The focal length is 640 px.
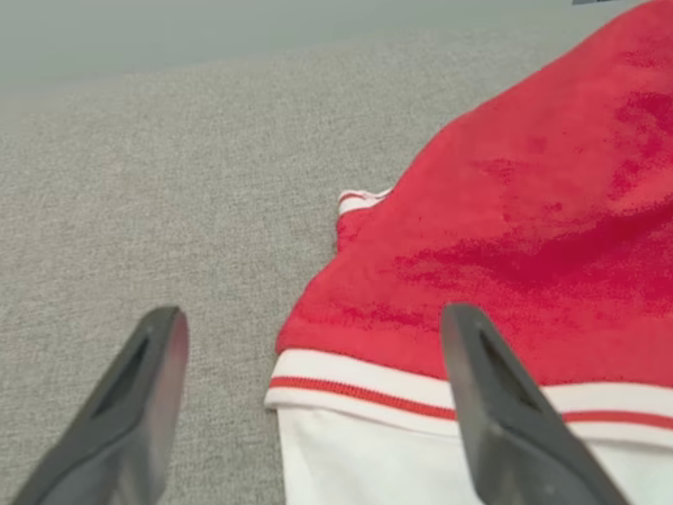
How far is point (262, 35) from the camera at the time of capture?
0.664 meters

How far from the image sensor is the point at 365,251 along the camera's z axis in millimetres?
195

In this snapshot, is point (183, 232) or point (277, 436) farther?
point (183, 232)

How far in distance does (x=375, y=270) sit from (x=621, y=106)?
8.8cm

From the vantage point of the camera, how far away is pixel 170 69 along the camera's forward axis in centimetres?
39.8

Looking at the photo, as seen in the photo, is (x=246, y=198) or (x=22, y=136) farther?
(x=22, y=136)

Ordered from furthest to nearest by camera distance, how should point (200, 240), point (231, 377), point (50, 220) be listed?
point (50, 220)
point (200, 240)
point (231, 377)

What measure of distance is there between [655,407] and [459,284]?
59mm

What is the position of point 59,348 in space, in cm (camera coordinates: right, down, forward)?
(-8.9, 3.1, 20.9)

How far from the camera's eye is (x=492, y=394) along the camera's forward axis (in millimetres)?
83

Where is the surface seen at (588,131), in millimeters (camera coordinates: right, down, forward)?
(74, -35, 191)

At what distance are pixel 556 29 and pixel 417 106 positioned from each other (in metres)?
0.121

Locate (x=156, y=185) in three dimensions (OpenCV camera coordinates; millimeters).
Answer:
(-76, -28, 275)

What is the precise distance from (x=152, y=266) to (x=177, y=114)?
0.417ft

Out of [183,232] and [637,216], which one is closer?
[637,216]

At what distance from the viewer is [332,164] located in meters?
0.269

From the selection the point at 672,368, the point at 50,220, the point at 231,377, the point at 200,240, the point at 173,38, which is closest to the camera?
the point at 672,368

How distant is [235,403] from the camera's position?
0.604ft

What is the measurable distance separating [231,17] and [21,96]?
301 millimetres

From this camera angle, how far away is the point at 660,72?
7.75 inches

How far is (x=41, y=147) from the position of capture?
0.324 metres

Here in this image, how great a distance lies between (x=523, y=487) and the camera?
74 mm

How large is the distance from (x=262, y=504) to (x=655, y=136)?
153 millimetres
